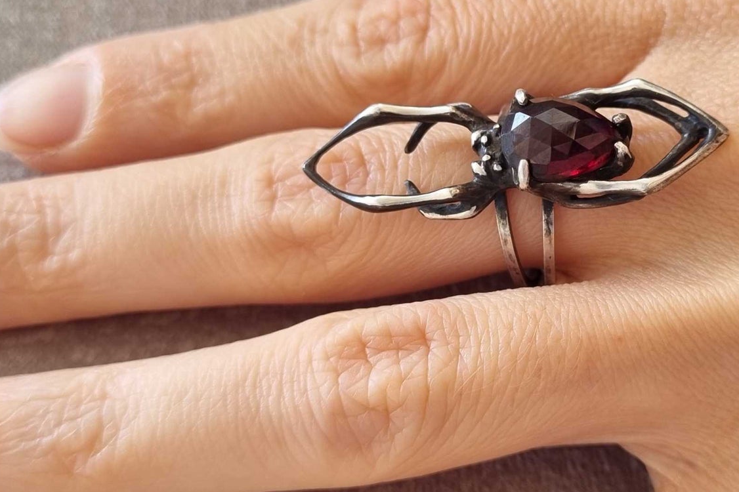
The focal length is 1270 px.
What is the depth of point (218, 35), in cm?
16.2
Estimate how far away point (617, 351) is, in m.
0.14
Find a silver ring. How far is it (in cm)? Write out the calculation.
Position in the image: (542, 158)
Edge pixels: (314, 181), (724, 135)
Span in the image = √((724 - 314)² + (181 - 135)²) = 413 px
Actual span ≈ 4.5 cm
Distance = focal length · actual span / span in the image = 1270 · 4.5 / 413 = 13.8 cm
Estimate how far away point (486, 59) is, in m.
0.16
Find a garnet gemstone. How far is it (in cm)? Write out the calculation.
Position in the image: (556, 138)
Edge pixels: (500, 130), (614, 147)
Span in the image = √((614 - 500)² + (147 - 130)²) = 115 px
Actual span ≈ 1.2 cm
Distance = focal length · actual span / span in the image = 1270 · 1.2 / 115 = 13.3 cm
